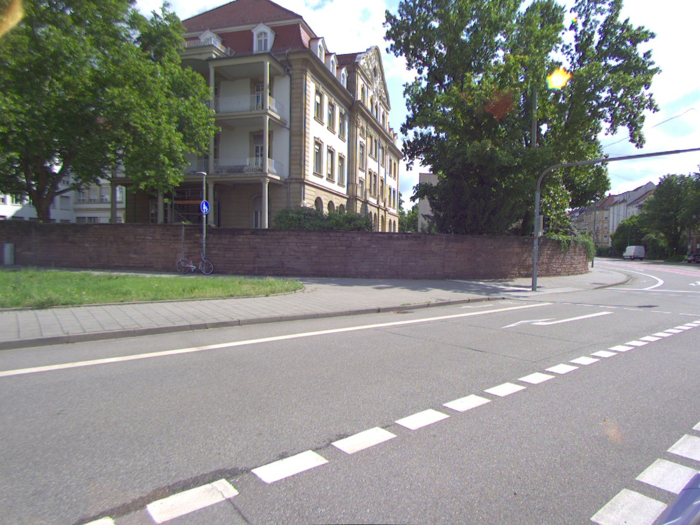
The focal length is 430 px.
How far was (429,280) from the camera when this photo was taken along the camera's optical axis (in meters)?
20.7

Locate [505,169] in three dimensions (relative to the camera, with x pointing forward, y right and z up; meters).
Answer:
(22.51, 8.19, 4.72)

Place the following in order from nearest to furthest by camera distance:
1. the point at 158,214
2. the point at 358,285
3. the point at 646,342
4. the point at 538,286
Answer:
the point at 646,342, the point at 358,285, the point at 538,286, the point at 158,214

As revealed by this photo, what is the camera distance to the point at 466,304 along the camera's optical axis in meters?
13.4

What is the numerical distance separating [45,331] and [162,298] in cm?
366

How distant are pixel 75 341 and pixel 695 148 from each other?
66.0 ft

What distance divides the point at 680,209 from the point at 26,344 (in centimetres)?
9364

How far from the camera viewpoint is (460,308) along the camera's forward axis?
12.4m

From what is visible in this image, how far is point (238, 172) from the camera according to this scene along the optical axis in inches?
1360

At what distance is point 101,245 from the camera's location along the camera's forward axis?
22.4 meters

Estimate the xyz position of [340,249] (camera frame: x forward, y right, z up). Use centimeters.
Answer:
(2116, -47, 60)

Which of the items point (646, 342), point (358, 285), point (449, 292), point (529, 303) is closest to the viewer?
point (646, 342)

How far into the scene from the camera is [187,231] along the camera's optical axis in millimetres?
21229

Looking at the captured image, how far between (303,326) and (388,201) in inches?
2119

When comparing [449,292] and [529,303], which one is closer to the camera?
[529,303]

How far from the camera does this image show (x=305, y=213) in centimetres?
2134

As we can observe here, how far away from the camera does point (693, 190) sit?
243ft

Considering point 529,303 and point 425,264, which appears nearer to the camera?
point 529,303

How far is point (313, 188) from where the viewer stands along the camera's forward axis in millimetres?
34740

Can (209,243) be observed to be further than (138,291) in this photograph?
Yes

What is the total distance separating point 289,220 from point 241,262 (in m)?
3.00

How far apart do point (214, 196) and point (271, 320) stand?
28.0 metres

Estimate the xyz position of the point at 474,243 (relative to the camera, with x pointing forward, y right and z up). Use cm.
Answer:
(2302, 664, 97)
